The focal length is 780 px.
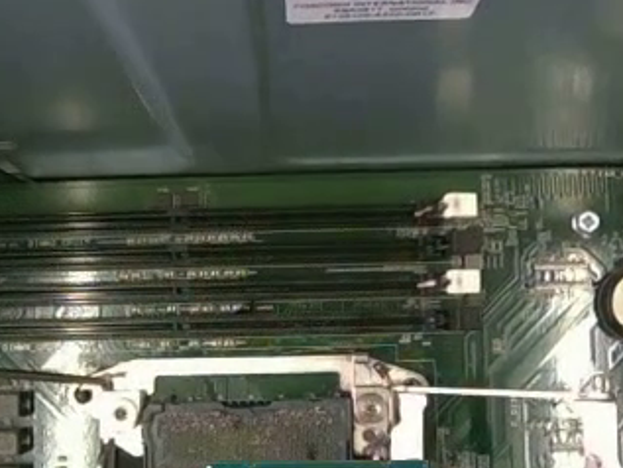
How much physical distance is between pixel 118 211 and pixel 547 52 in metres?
0.131

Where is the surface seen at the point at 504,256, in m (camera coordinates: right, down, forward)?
(0.055, 0.007, 0.229)

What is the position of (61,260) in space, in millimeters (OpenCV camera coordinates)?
(-72, 8, 223)

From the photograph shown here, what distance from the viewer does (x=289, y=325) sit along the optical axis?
0.222 meters

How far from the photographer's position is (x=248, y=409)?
217 millimetres

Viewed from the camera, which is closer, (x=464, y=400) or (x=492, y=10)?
(x=492, y=10)

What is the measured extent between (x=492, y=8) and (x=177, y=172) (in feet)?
0.396

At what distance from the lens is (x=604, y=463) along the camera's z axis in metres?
0.177

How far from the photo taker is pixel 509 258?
22.9 cm

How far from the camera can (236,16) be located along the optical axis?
126mm

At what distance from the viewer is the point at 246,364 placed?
220 mm

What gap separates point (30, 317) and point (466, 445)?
130 mm

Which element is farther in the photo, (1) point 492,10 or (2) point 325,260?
(2) point 325,260

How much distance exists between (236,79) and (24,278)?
104 millimetres

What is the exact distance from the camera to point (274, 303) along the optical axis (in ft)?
0.732

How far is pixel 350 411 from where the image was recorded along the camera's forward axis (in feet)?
0.711

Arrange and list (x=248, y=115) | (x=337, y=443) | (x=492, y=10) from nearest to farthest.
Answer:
(x=492, y=10)
(x=248, y=115)
(x=337, y=443)

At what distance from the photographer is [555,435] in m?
0.222

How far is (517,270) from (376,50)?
0.350 ft

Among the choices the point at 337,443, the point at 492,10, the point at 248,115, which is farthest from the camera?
the point at 337,443

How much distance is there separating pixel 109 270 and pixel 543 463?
0.445 feet

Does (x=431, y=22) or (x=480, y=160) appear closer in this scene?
(x=431, y=22)

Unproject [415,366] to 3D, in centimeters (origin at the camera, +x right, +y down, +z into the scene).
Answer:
(3.0, 3.8, 22.3)
